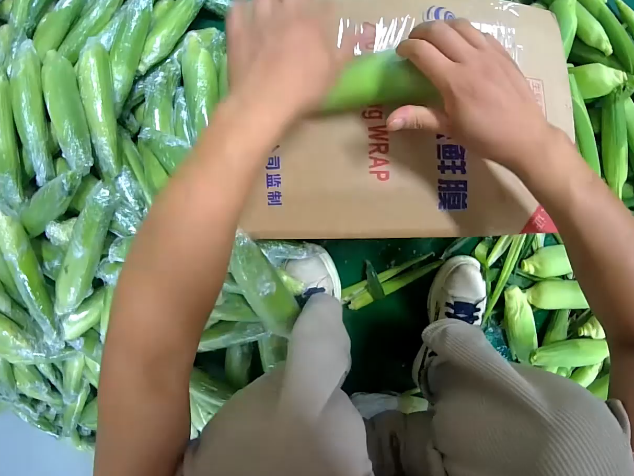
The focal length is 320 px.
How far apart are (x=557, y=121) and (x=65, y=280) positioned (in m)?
0.680

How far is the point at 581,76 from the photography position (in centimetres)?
34.2

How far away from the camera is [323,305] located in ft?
1.467

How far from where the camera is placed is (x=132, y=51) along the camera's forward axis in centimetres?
39.1

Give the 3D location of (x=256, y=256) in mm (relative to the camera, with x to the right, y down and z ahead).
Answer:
(-71, 22, 370)

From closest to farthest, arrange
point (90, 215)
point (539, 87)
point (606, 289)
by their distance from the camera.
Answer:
point (606, 289), point (539, 87), point (90, 215)

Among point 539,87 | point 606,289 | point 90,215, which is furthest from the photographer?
point 90,215

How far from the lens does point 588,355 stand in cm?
45.2

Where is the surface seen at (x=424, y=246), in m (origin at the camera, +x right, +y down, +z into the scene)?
(0.193, 0.016, 0.554)

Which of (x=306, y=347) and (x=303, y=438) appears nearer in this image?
(x=303, y=438)

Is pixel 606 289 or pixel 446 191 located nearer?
pixel 606 289

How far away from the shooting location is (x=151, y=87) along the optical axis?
42.6 centimetres

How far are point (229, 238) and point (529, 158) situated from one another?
0.251 meters

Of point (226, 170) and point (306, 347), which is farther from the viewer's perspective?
point (306, 347)

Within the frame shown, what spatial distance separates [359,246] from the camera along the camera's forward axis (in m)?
0.558

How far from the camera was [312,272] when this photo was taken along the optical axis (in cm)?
52.7

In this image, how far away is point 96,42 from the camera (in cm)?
33.0

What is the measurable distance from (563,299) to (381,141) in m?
0.503

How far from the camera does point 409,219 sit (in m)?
0.341

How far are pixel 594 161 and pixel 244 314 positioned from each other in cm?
64.4

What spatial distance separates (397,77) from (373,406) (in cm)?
54.8

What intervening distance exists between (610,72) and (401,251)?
1.699 ft

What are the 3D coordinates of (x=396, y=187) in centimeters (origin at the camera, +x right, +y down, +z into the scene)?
(8.5, -5.5, 33.7)
